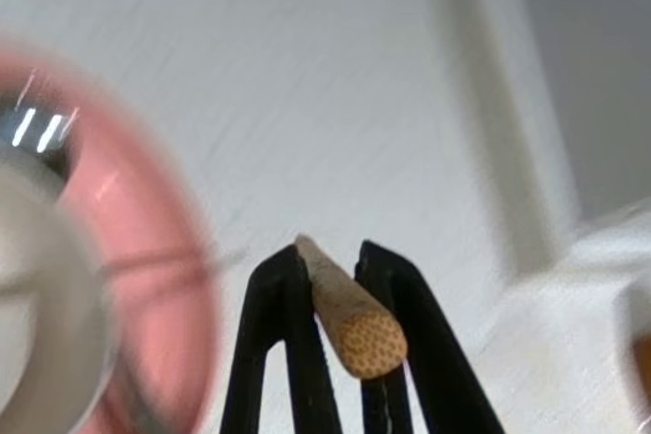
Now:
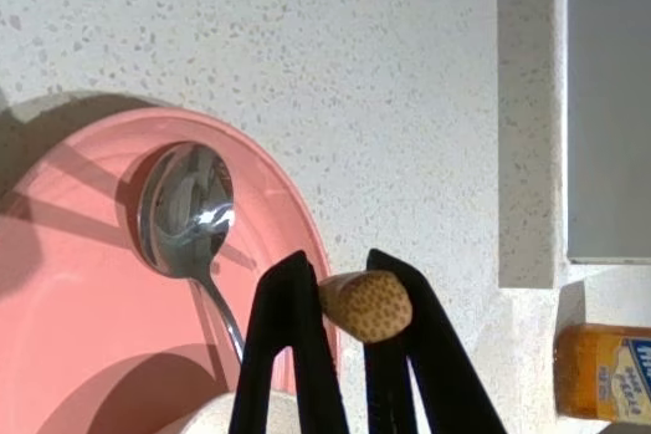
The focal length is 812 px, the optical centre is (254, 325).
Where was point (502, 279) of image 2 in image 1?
[510, 274]
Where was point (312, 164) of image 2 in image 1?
[195, 136]
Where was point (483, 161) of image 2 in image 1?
[451, 153]
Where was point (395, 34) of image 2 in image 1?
[293, 32]
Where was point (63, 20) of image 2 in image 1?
out of view
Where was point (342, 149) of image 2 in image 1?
[234, 126]
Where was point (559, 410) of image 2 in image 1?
out of view
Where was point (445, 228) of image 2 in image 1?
[404, 212]
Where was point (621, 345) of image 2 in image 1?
out of view
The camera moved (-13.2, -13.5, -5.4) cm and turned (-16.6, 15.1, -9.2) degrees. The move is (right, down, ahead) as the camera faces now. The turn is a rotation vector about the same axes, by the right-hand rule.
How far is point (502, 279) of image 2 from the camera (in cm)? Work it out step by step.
In image 1: (510, 274)
Lens distortion: small
With the camera's turn undone = (510, 274) rotated by (16.6, -15.1, 9.2) degrees = (319, 61)
Parallax in y = 61 - 279 = -218 px
Pixels from centre = 61 - 325 = -264 px
Depth = (focal length × move down - pixels from centre × move ahead) / parallax = (812 × (-13.5) - (-264) × (-5.4)) / (-218) = (-10962 - 1425.6) / (-218) = -12387.6 / (-218) = 56.8 cm
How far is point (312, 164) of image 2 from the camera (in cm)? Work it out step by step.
In image 1: (195, 136)
Lens distortion: small
With the camera's turn undone = (195, 136) rotated by (16.6, -15.1, 9.2) degrees = (7, -186)
Parallax in y = -186 - 164 = -350 px
Pixels from centre = -186 - 325 = -511 px
Depth = (focal length × move down - pixels from centre × move ahead) / parallax = (812 × (-13.5) - (-511) × (-5.4)) / (-350) = (-10962 - 2759.4) / (-350) = -13721.4 / (-350) = 39.2 cm
